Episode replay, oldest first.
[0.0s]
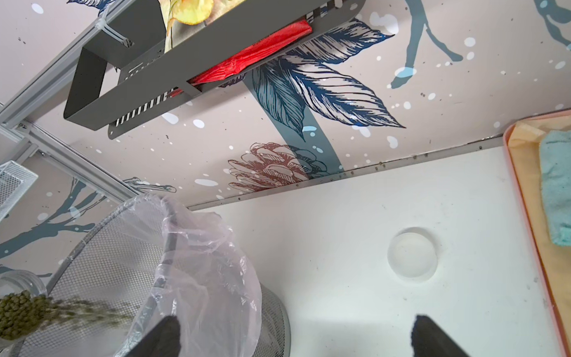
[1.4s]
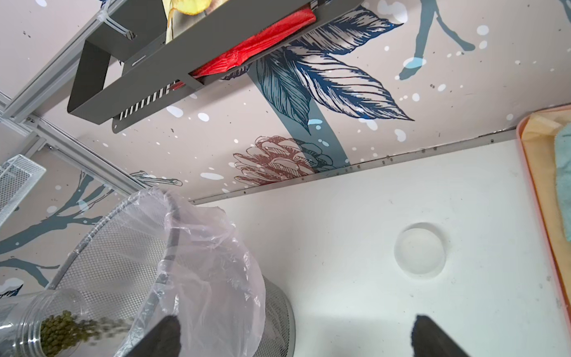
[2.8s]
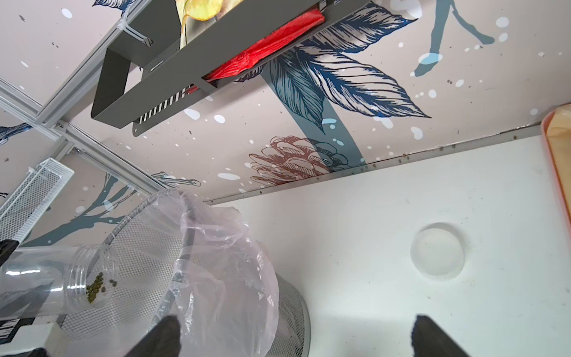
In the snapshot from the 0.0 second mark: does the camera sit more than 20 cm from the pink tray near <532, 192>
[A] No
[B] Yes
B
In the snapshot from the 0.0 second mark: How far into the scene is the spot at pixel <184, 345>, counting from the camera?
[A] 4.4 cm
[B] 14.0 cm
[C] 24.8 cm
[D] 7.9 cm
C
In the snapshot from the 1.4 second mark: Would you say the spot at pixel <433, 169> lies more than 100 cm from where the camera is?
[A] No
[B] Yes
A
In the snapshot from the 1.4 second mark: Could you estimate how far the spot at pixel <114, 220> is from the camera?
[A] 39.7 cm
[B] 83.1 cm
A
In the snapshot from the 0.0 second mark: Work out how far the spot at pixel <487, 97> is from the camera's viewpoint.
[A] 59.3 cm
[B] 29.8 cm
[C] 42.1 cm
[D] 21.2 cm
C
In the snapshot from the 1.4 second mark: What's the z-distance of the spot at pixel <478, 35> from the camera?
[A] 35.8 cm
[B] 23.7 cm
A
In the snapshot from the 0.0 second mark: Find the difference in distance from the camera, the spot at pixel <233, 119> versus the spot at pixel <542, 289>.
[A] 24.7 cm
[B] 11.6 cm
A
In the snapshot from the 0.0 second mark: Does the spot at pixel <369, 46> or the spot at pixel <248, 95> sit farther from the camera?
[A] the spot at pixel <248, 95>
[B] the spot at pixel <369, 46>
A
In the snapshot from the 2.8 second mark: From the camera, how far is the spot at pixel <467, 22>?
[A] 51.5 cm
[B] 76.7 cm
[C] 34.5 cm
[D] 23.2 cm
C
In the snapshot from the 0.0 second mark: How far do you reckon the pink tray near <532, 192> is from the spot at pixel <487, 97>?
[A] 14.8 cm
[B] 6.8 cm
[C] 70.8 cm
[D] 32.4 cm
A
